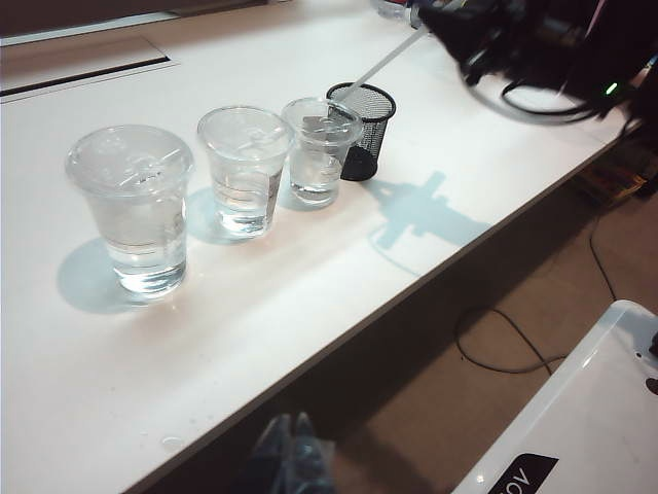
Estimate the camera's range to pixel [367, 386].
128.3 cm
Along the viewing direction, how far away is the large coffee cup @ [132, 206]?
36.3 cm
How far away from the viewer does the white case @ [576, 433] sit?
45.4 cm
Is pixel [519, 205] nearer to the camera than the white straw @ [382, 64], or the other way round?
pixel [519, 205]
